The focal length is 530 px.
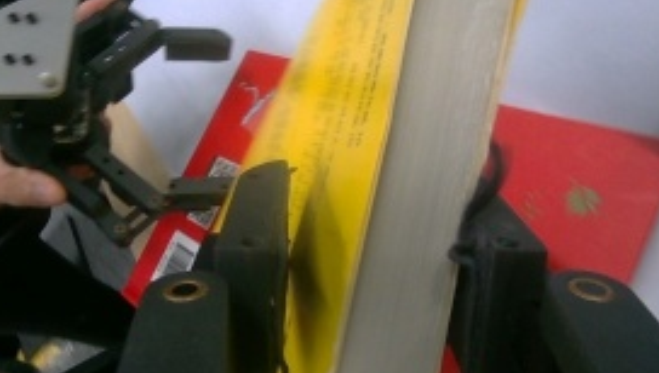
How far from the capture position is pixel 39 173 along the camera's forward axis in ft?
0.836

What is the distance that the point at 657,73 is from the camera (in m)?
0.217

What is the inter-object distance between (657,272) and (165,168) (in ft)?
0.928

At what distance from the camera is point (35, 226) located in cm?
35.5

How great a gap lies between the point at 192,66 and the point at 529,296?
1.123 feet

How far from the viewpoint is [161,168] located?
14.03 inches

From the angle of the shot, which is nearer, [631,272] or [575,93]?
[631,272]

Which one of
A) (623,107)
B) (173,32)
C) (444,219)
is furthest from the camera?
(173,32)

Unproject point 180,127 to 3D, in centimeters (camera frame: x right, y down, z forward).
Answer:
(-10.4, -4.1, 36.1)

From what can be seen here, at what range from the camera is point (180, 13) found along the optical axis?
408 millimetres

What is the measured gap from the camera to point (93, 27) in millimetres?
275

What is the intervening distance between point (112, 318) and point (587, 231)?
0.451 metres

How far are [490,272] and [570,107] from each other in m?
0.180

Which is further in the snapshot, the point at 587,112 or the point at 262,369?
the point at 587,112

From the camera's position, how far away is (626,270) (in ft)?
0.635

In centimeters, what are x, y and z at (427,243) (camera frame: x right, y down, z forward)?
(1.6, 0.9, 8.6)

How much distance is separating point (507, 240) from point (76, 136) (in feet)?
0.780

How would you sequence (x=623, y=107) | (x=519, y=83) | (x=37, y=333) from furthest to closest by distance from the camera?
(x=37, y=333)
(x=519, y=83)
(x=623, y=107)

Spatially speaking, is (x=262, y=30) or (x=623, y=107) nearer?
(x=623, y=107)

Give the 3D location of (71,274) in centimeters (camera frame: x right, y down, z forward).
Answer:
(-22.7, 7.8, 45.6)

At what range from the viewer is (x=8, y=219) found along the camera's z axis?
1.146 feet

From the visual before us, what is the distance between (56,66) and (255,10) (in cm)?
16.9

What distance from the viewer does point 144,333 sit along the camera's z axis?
0.060 m
